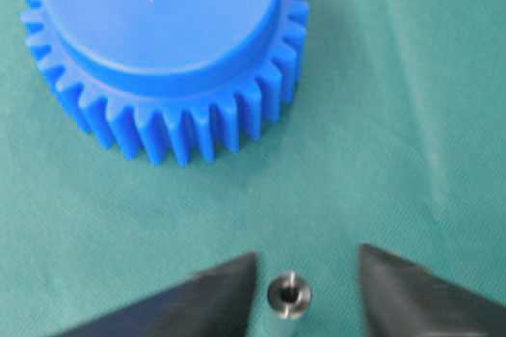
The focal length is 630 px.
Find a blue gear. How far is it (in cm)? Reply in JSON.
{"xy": [152, 75], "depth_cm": 17.6}
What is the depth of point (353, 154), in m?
0.217
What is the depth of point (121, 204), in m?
0.205
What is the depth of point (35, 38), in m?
0.190
